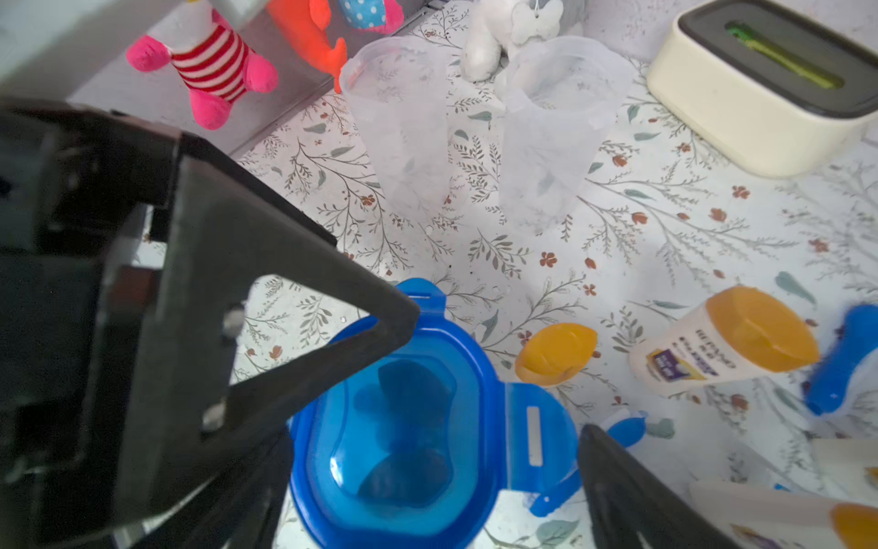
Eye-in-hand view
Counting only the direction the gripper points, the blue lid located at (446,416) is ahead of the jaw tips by 0.8 in.
